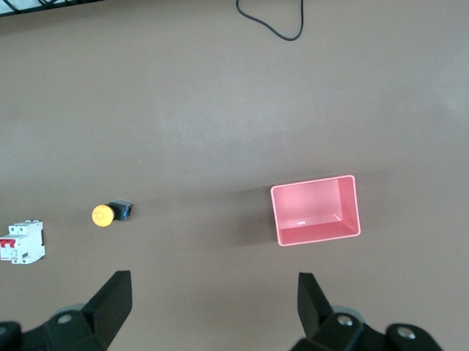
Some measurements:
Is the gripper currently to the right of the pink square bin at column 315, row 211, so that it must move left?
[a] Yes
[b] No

[b]

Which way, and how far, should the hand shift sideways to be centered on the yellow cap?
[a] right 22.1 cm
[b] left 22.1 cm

[b]

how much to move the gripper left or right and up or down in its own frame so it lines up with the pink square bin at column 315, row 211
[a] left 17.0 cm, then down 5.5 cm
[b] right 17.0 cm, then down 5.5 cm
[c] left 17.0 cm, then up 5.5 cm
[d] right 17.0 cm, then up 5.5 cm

[b]

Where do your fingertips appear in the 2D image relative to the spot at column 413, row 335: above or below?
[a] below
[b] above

[b]

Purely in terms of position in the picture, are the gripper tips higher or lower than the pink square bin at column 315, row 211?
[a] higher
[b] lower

[b]

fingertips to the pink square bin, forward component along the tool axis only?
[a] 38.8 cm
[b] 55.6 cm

[a]

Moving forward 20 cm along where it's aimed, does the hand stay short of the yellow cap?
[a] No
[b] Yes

[b]

